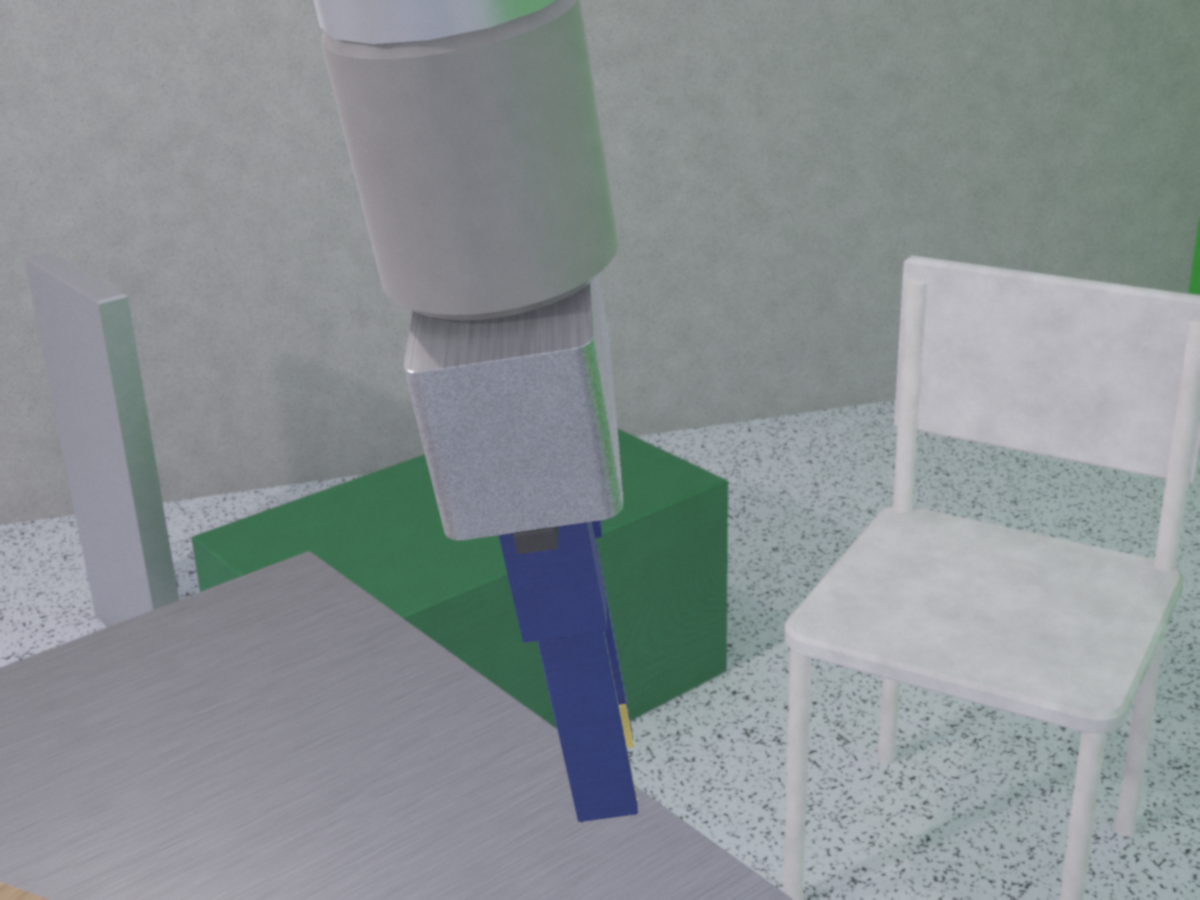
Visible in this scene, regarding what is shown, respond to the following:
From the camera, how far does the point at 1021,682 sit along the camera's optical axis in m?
1.873

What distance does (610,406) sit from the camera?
0.366 meters

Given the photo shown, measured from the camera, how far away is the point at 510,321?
345mm

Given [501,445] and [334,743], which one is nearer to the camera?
[501,445]

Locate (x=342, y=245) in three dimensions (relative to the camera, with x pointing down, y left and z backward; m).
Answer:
(-0.437, 0.551, -3.264)

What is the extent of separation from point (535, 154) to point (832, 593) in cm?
179.6

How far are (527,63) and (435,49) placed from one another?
0.78 inches

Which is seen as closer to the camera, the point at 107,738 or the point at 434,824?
the point at 434,824

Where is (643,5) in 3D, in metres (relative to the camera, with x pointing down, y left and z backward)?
(-0.938, -0.092, -3.221)

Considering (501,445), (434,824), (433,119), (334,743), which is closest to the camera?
(433,119)

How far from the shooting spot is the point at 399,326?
337.3cm

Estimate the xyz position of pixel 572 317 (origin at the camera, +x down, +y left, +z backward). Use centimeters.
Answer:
(-3.0, 0.6, -34.2)

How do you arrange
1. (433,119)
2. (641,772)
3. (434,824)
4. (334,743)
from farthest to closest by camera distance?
(641,772)
(334,743)
(434,824)
(433,119)

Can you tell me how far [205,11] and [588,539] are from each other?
2874 millimetres

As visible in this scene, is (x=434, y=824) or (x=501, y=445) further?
(x=434, y=824)

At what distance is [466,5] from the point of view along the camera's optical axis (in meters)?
0.310

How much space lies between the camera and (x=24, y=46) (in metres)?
2.940

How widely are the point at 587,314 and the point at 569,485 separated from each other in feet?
0.128

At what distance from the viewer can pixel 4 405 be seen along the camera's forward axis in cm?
321.6

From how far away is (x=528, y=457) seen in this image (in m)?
0.343

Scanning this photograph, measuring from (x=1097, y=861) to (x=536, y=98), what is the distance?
2.178m

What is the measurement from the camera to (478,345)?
1.107 ft

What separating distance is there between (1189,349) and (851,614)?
554 millimetres
